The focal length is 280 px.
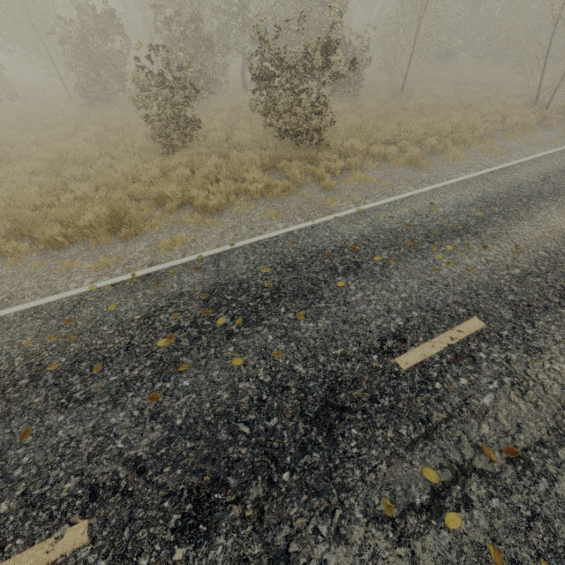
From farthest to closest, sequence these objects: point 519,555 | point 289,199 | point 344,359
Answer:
point 289,199 > point 344,359 > point 519,555

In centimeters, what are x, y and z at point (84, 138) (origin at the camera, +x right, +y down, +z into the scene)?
(-800, -583, 1141)

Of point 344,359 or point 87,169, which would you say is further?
point 87,169

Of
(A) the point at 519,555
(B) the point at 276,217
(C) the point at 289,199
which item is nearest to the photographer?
(A) the point at 519,555

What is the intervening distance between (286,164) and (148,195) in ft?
13.9

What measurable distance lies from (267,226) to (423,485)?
5.27 meters

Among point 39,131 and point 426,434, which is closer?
point 426,434

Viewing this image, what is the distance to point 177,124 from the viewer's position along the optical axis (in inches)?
359

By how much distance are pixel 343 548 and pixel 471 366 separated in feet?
8.01

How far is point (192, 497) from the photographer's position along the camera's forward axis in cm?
258

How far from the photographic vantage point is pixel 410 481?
2631mm

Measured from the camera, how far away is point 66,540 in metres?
2.38

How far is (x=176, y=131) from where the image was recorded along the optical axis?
30.7 ft

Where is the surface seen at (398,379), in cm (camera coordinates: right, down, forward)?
(138, 115, 337)

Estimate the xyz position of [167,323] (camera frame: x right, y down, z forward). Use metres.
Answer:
(-1.70, 0.60, 4.16)

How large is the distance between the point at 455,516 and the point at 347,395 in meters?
1.32

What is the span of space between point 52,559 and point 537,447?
4483 millimetres

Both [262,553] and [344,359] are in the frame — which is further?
[344,359]

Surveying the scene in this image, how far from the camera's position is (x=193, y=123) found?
9.07 m

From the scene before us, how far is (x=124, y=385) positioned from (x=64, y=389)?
2.33 ft

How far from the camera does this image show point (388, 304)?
4.27 meters

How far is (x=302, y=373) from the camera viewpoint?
346 centimetres

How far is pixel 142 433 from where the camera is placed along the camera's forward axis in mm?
2998
